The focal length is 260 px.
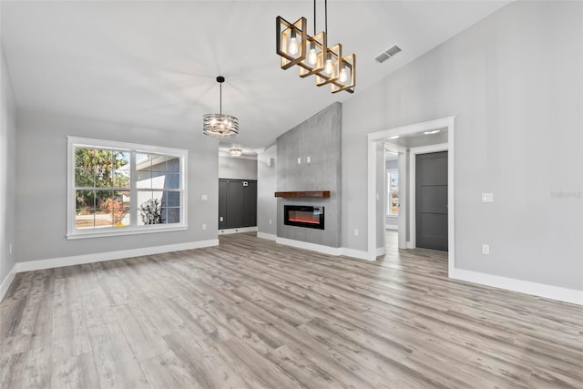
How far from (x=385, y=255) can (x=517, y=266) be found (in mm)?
2290

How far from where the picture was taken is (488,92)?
362cm

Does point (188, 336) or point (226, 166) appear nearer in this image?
point (188, 336)

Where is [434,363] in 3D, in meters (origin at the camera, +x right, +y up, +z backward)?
(1.04, -1.23, -1.90)

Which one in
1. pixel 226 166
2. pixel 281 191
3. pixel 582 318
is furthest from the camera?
pixel 226 166

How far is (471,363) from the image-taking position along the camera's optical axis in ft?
6.22

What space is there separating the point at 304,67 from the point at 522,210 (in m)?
3.30

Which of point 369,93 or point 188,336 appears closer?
point 188,336

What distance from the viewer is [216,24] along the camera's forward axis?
123 inches

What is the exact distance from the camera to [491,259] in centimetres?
359

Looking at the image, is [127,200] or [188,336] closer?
[188,336]

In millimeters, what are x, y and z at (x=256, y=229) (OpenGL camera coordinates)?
(-1295, -1278, -9648)

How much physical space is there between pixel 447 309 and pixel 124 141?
19.9ft

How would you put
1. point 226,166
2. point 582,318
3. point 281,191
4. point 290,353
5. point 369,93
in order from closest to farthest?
1. point 290,353
2. point 582,318
3. point 369,93
4. point 281,191
5. point 226,166

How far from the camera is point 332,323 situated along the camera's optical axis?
8.14 ft

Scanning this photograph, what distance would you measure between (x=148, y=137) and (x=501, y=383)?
20.8 ft

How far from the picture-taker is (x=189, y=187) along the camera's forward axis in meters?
6.15

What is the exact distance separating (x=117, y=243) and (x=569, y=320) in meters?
6.69

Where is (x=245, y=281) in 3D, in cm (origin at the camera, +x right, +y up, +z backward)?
(-65, -124, -372)

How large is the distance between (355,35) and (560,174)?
3.13 metres

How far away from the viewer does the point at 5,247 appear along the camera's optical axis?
11.1 feet

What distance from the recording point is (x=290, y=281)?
3.71 metres

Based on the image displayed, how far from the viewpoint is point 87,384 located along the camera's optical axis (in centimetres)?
168
